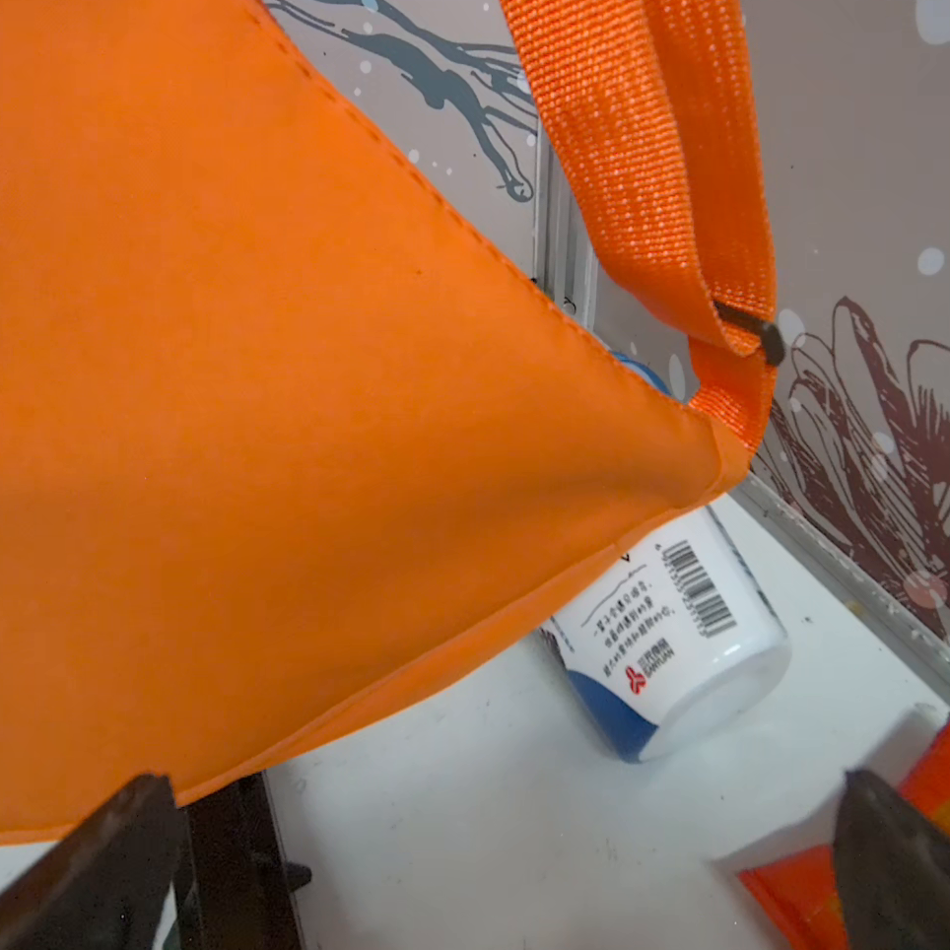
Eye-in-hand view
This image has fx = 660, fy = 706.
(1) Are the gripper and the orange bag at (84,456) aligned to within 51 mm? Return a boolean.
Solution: False
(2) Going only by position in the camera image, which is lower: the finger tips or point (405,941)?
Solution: Point (405,941)
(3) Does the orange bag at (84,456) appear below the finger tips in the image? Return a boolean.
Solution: False
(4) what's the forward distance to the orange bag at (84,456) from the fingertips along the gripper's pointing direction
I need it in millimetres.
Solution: Approximately 30 mm
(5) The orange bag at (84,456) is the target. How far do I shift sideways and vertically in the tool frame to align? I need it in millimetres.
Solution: Left: 67 mm and up: 37 mm
